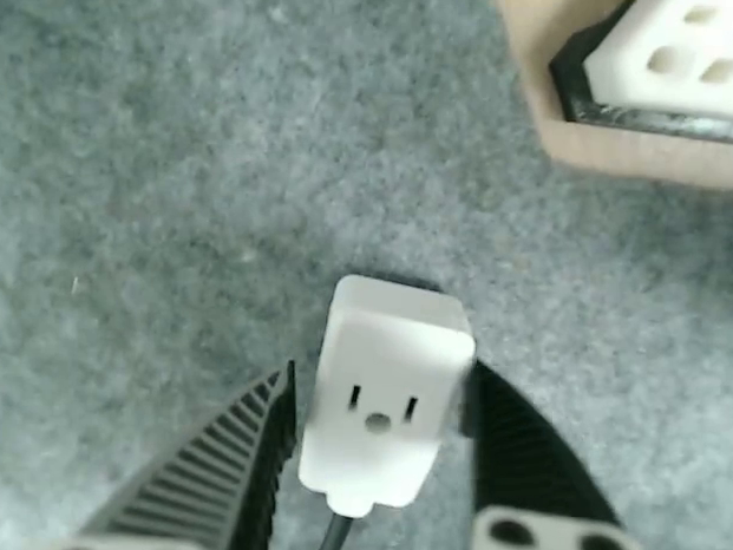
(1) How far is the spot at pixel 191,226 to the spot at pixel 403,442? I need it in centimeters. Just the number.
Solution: 6.7
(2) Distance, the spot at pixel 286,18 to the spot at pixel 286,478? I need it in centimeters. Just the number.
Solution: 11.4
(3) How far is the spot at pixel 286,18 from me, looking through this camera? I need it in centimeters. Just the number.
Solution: 10.3
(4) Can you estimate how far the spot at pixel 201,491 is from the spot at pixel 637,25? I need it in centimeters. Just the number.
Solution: 10.0
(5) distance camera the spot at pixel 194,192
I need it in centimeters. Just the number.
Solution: 11.8
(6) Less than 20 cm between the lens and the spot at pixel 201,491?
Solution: yep
